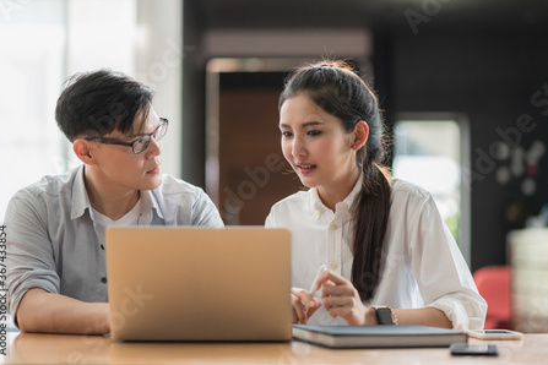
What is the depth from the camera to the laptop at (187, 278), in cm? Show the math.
Edges: (107, 283), (291, 283)
Physical size across the view: about 31.5 cm
Size in pixels = 291 - 107 = 184 px
Focal length: about 760 px
Distance from the camera = focal length * physical size / size in pixels = 760 * 31.5 / 184 = 130.1 cm
